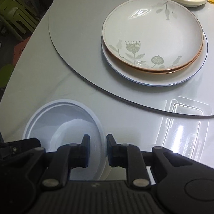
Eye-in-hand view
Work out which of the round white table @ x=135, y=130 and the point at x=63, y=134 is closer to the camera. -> The point at x=63, y=134
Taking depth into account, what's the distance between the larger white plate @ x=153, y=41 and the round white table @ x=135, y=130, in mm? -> Approximately 166mm
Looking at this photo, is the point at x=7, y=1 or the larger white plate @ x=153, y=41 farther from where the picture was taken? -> The point at x=7, y=1
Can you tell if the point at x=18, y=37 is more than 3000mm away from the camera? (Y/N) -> N
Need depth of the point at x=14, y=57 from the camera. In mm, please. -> Approximately 1413mm
